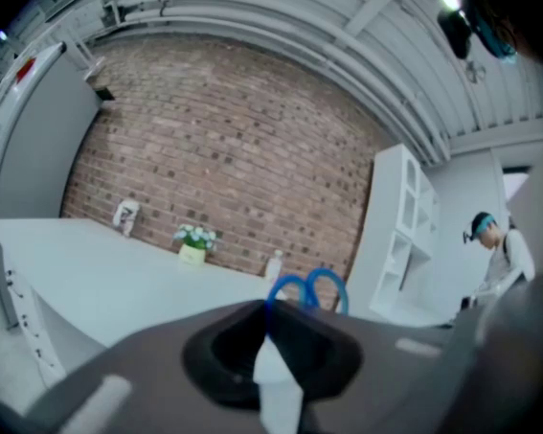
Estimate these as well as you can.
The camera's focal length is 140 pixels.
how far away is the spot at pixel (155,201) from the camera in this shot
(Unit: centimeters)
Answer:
about 64.6 cm
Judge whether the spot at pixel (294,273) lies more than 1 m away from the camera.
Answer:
no
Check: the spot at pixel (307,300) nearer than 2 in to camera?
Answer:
no
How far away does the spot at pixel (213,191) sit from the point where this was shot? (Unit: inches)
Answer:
about 29.1 in
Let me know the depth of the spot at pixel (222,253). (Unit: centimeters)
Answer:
about 74.2 cm
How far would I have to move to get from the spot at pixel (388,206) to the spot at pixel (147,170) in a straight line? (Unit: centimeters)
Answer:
about 147.4 cm
